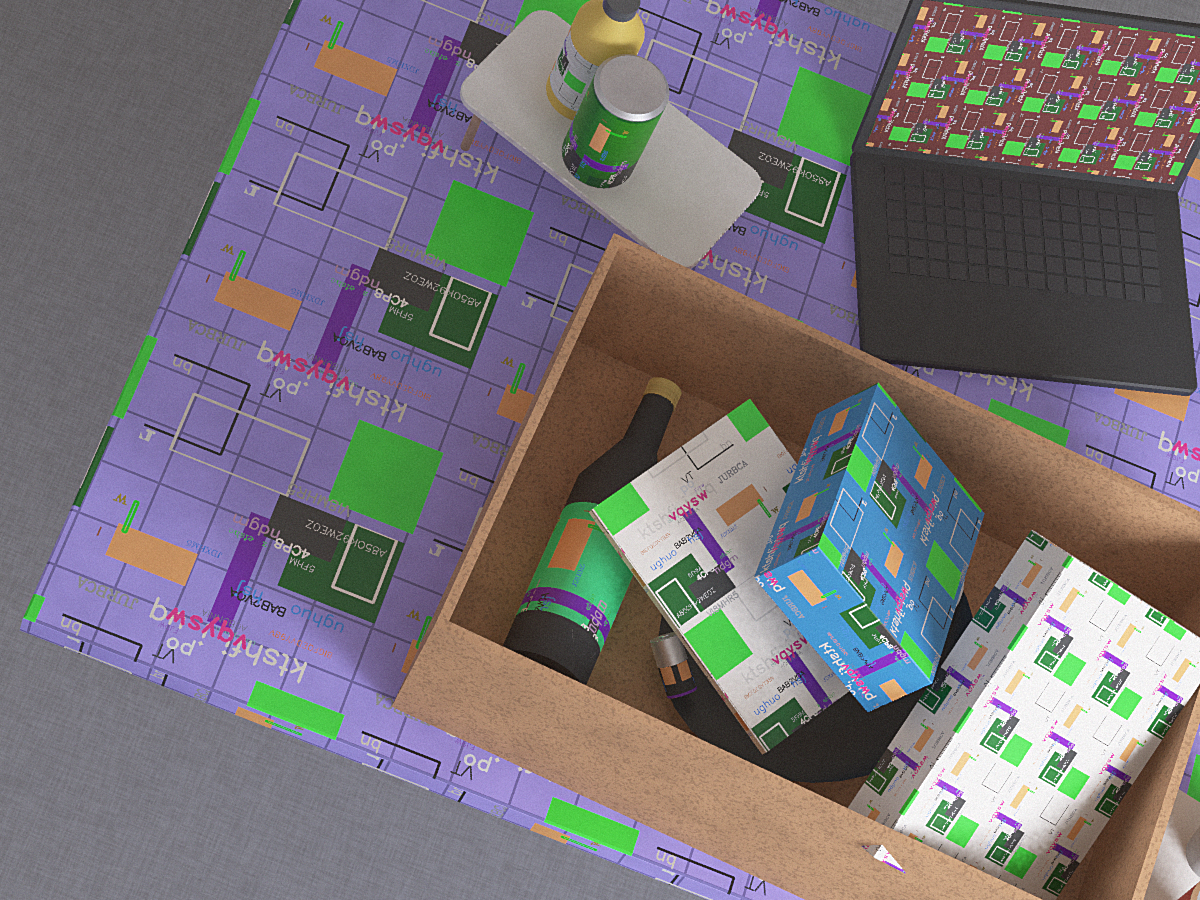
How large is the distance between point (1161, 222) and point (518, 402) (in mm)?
663

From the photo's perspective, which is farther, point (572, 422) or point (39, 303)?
point (39, 303)

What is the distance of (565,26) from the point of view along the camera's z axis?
122.45 inches

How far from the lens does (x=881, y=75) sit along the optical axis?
3150 mm

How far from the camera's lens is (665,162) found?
3073mm

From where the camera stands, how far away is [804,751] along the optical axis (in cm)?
289.2

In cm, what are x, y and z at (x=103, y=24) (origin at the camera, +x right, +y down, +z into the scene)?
(-58.5, -50.1, 412.4)

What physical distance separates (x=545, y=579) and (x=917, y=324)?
1.566ft

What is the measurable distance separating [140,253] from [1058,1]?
126.8 centimetres

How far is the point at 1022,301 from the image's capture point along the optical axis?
3186mm

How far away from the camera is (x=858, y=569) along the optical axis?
2745 millimetres

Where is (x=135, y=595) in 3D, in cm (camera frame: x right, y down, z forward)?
(-37.9, 11.9, 285.4)

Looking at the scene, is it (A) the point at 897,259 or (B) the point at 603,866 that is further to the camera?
(B) the point at 603,866

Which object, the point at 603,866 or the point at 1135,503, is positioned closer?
the point at 1135,503

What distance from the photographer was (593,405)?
3.04 m

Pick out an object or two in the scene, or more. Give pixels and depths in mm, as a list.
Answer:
- laptop [1029, 195]: 3238 mm
- can [615, 121]: 2946 mm

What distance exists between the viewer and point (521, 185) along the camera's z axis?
3120mm

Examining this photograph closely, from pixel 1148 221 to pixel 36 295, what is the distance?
133.5cm
